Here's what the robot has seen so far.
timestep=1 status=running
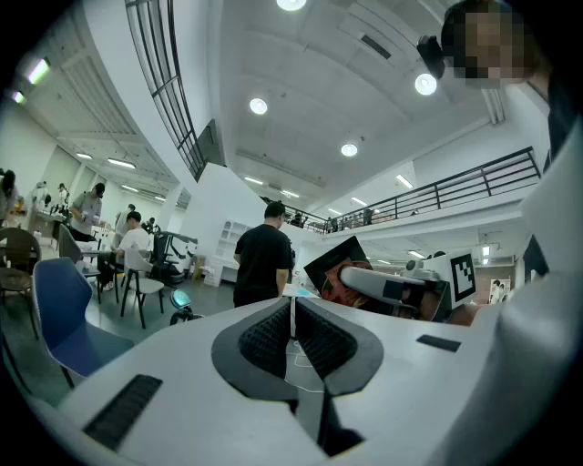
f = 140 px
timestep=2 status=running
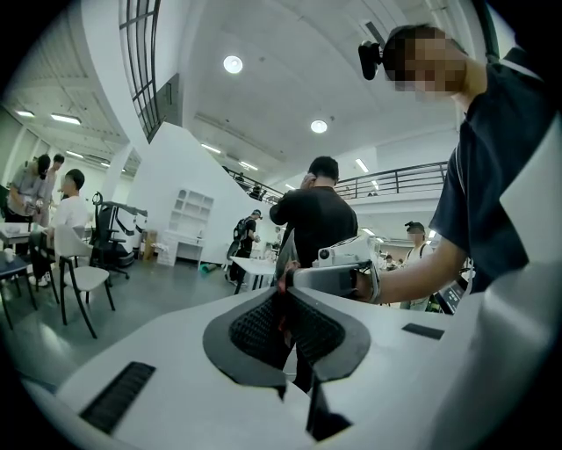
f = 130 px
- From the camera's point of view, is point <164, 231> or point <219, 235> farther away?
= point <219, 235>
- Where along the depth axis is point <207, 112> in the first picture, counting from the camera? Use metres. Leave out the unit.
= 3.14
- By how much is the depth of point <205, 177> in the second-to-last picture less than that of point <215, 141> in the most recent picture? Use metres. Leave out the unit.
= 2.80
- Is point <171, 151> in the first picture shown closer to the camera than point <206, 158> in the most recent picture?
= Yes.
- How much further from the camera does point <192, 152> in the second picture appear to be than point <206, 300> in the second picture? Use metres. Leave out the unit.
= 1.50
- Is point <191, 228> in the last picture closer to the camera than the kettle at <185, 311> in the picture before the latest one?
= No.
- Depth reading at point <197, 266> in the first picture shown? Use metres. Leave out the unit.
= 3.38
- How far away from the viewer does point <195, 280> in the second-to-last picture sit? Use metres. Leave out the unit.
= 3.39
